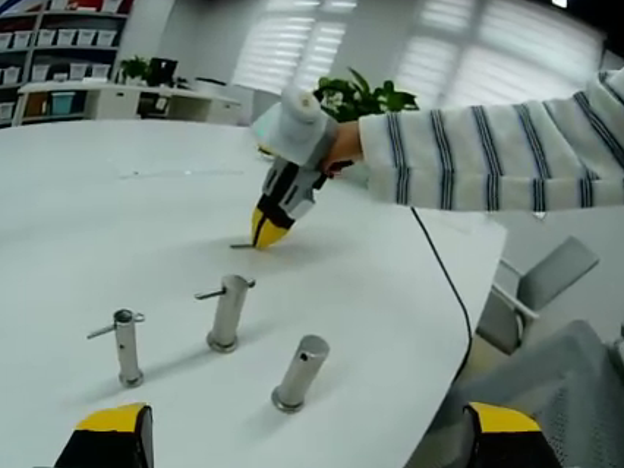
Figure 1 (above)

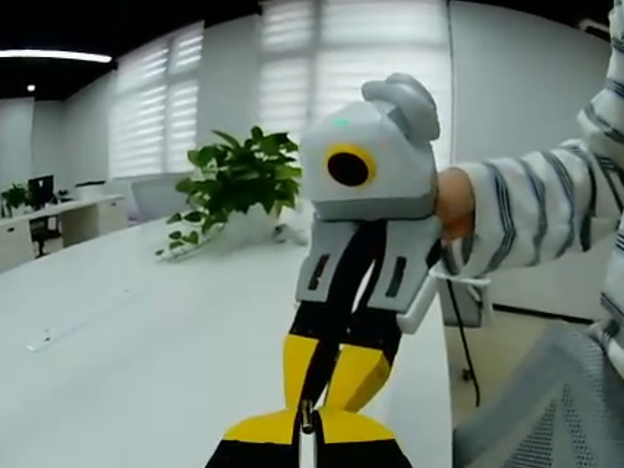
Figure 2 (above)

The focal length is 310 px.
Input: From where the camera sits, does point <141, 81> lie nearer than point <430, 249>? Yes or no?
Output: no
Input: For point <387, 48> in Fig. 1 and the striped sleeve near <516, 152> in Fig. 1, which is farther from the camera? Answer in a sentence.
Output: The farther one is point <387, 48> in Fig. 1.
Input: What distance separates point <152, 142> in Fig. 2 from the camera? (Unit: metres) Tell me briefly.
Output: Roughly 3.198 meters.
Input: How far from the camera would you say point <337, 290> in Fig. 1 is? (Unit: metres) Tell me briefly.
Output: Looks like 0.378 meters.
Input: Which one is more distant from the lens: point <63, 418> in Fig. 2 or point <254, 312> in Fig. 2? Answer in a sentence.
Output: Point <254, 312> in Fig. 2 lies farther out.
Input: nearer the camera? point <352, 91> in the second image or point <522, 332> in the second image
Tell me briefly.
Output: point <522, 332> in the second image
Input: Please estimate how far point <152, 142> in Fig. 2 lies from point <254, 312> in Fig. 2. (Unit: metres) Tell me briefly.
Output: Approximately 3.449 meters.
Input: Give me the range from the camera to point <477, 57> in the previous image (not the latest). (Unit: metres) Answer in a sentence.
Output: It's roughly 2.013 meters from the lens.
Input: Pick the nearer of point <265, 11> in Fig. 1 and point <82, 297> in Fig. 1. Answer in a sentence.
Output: Point <82, 297> in Fig. 1 is the nearer one.
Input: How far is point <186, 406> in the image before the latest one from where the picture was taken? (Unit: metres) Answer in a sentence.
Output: It's roughly 0.176 meters from the lens.
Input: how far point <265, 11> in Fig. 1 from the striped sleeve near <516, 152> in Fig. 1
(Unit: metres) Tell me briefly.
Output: Approximately 4.497 meters.
